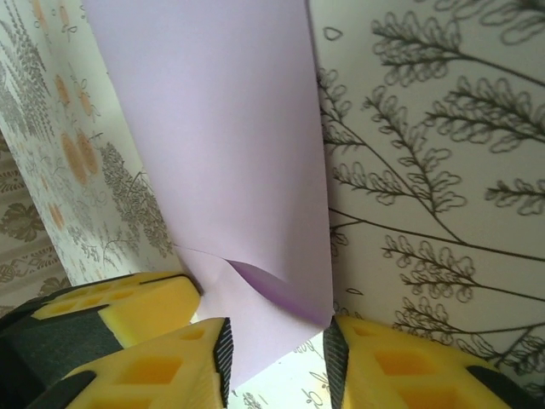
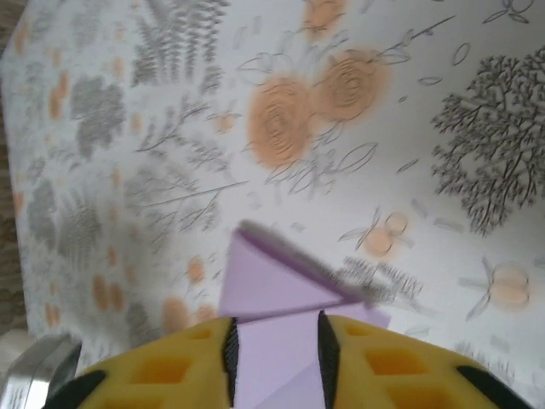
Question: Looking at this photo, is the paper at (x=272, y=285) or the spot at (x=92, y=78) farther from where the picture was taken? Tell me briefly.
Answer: The spot at (x=92, y=78) is the farther one.

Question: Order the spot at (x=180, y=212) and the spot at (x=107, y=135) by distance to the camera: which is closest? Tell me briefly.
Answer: Looks like the spot at (x=180, y=212).

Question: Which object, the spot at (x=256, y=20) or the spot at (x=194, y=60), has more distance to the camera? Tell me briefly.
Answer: Farther: the spot at (x=194, y=60)

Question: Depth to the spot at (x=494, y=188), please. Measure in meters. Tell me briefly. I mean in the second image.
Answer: Depth: 0.111 meters.

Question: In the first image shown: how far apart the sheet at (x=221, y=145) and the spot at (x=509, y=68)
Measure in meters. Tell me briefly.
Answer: About 0.074 meters, straight-line.

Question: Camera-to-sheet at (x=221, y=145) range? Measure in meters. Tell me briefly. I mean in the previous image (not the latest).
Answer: Close to 0.102 meters.

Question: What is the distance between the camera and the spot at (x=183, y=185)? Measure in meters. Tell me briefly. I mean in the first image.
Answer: Somewhere near 0.130 meters.

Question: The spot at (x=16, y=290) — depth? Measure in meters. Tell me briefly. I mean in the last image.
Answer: It's 0.620 meters away.

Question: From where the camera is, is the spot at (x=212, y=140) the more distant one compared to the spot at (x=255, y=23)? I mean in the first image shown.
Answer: Yes.

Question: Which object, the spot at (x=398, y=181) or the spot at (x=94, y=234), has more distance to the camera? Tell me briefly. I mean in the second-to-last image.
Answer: The spot at (x=94, y=234) is more distant.

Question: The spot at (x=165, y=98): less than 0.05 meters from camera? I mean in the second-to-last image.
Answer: No.

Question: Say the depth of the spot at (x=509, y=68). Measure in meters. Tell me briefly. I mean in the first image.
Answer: 0.047 meters, roughly.

